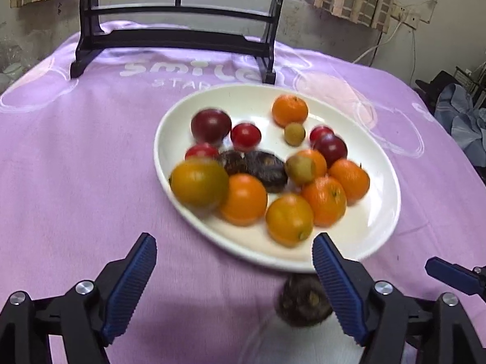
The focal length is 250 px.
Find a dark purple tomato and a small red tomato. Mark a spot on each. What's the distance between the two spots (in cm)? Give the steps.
Dark purple tomato: pixel (211, 125), depth: about 24.1 cm
Small red tomato: pixel (245, 136), depth: about 25.0 cm
Gap across the image: about 3.5 cm
Depth gap = 25.0 - 24.1 = 0.9 cm
Straight-line distance = sqrt(gap across the image^2 + depth gap^2) = sqrt(3.5^2 + 0.9^2) = 3.6 cm
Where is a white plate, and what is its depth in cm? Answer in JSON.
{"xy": [368, 223], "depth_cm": 21.6}
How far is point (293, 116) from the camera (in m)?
0.291
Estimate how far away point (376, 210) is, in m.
0.224
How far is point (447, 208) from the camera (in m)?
0.261
